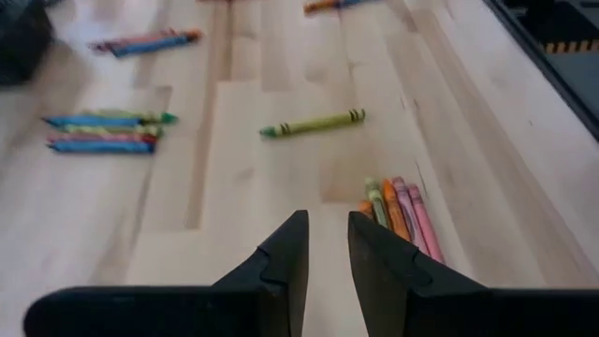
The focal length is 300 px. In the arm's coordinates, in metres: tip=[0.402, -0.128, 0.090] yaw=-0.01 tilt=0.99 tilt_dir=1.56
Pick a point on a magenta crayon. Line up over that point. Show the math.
Magenta crayon: at (398, 182)
Spot straight below the gripper: (319, 294)
Offset right in the image ≈ 0.059 m
Offset up in the image ≈ 0.077 m
Image right, in the arm's axes = (cos(yaw), sin(yaw)) = (cos(-0.01), sin(-0.01)) = (1.000, -0.010)
Image up, in the arm's axes = (-sin(yaw), cos(yaw)) = (0.010, 1.000)
Move = offset right × image right + offset up × image up = 0.059 × (1.000, -0.010) + 0.077 × (0.010, 1.000) = (0.060, 0.076) m
Goal = tip + move = (0.402, -0.128) + (0.060, 0.076) = (0.462, -0.052) m
Length of the move = √(0.060² + 0.076²) = 0.097 m
Lined up before moving (within 0.02 m)? 0.097 ≥ 0.02, so no
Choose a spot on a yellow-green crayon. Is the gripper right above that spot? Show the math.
Yellow-green crayon: at (285, 129)
Spot straight below the gripper: (319, 294)
Offset right in the image ≈ -0.025 m
Offset up in the image ≈ 0.130 m
Image right, in the arm's axes = (cos(yaw), sin(yaw)) = (cos(-0.01), sin(-0.01)) = (1.000, -0.010)
Image up, in the arm's axes = (-sin(yaw), cos(yaw)) = (0.010, 1.000)
Move = offset right × image right + offset up × image up = -0.025 × (1.000, -0.010) + 0.130 × (0.010, 1.000) = (-0.024, 0.130) m
Goal = tip + move = (0.402, -0.128) + (-0.024, 0.130) = (0.378, 0.002) m
Length of the move = √((-0.024)² + 0.130²) = 0.132 m
Lined up (within 0.02 m)? 0.132 ≥ 0.02, so no
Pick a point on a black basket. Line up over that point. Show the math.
Black basket: at (25, 26)
Spot straight below the gripper: (319, 294)
Offset right in the image ≈ -0.287 m
Offset up in the image ≈ 0.243 m
Image right, in the arm's axes = (cos(yaw), sin(yaw)) = (cos(-0.01), sin(-0.01)) = (1.000, -0.010)
Image up, in the arm's axes = (-sin(yaw), cos(yaw)) = (0.010, 1.000)
Move = offset right × image right + offset up × image up = -0.287 × (1.000, -0.010) + 0.243 × (0.010, 1.000) = (-0.285, 0.246) m
Goal = tip + move = (0.402, -0.128) + (-0.285, 0.246) = (0.117, 0.118) m
Length of the move = √((-0.285)² + 0.246²) = 0.376 m
Lined up before moving (within 0.02 m)? 0.376 ≥ 0.02, so no
